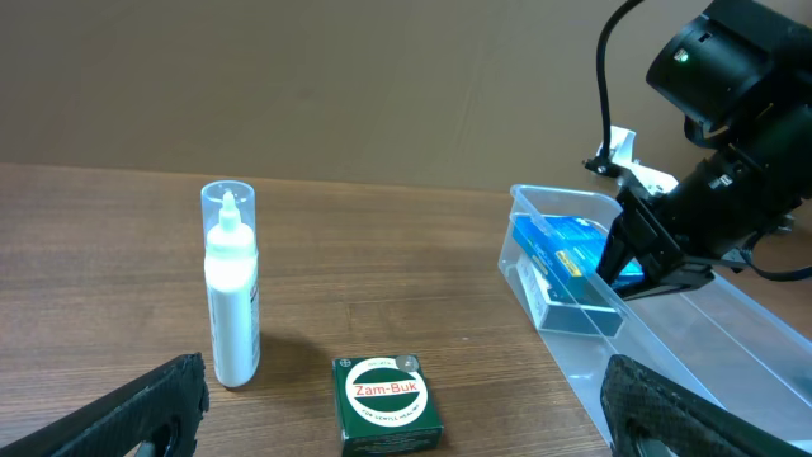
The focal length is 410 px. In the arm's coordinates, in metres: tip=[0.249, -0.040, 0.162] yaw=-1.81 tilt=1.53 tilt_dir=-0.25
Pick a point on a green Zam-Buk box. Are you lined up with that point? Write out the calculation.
Green Zam-Buk box: at (390, 424)
Going straight down, the gripper lands: below the image
Gap right in the image ≈ 0.017 m
Gap up in the image ≈ 0.101 m
Image right, in the arm's axes = (cos(yaw), sin(yaw)) = (cos(-1.81), sin(-1.81)) = (-0.237, -0.972)
Image up, in the arm's axes = (-sin(yaw), cos(yaw)) = (0.972, -0.237)
Move = gap right * image right + gap up * image up = 0.017 * (-0.237, -0.972) + 0.101 * (0.972, -0.237) = (0.094, -0.040) m
Target = tip + move = (0.249, -0.040) + (0.094, -0.040) = (0.343, -0.080) m
Distance to move = sqrt(0.094^2 + (-0.040)^2) = 0.102 m
Lined up (within 0.02 m)? 0.102 >= 0.02, so no
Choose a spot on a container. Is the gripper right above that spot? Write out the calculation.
Container: at (703, 335)
Going straight down, the gripper lands: below the image
Gap right in the image ≈ 0.285 m
Gap up in the image ≈ 0.202 m
Image right, in the arm's axes = (cos(yaw), sin(yaw)) = (cos(-1.81), sin(-1.81)) = (-0.237, -0.972)
Image up, in the arm's axes = (-sin(yaw), cos(yaw)) = (0.972, -0.237)
Move = gap right * image right + gap up * image up = 0.285 * (-0.237, -0.972) + 0.202 * (0.972, -0.237) = (0.129, -0.325) m
Target = tip + move = (0.249, -0.040) + (0.129, -0.325) = (0.378, -0.365) m
Distance to move = sqrt(0.129^2 + (-0.325)^2) = 0.350 m
Lined up (within 0.02 m)? 0.350 >= 0.02, so no
